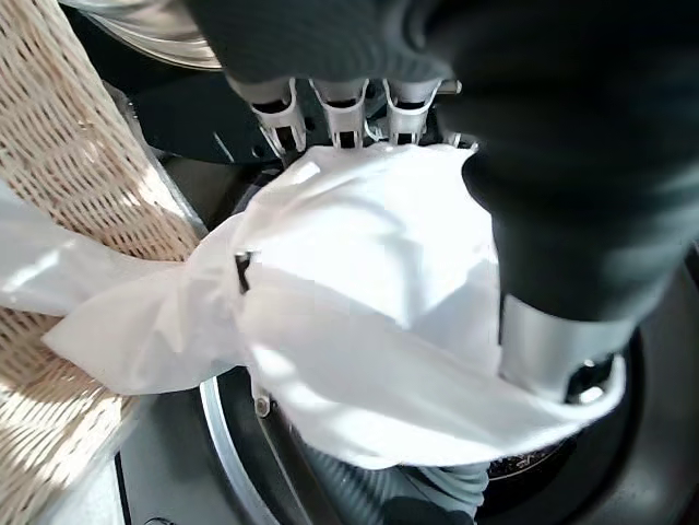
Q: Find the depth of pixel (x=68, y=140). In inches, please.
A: 7.7 inches
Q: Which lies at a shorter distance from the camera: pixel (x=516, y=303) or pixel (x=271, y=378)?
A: pixel (x=516, y=303)
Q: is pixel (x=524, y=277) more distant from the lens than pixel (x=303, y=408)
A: no
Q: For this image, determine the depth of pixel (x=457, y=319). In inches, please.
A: 4.7 inches
